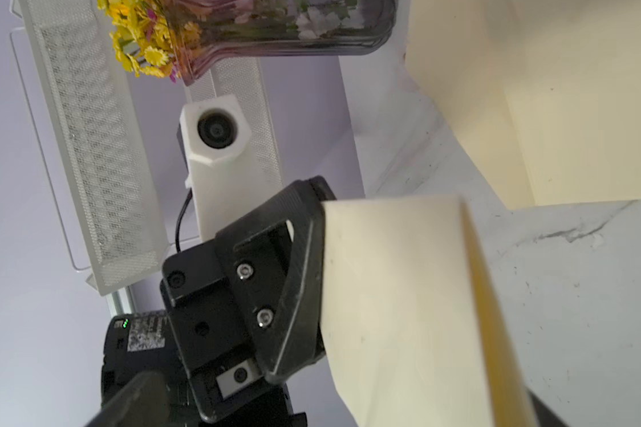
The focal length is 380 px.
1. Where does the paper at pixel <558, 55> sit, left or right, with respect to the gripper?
right
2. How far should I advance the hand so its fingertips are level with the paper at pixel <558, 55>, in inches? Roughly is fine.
6
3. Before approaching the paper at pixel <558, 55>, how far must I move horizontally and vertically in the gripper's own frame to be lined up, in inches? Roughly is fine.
5 right / 2 up
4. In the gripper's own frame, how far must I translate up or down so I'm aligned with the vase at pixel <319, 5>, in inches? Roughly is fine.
2 up
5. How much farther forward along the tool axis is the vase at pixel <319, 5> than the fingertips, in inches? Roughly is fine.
13
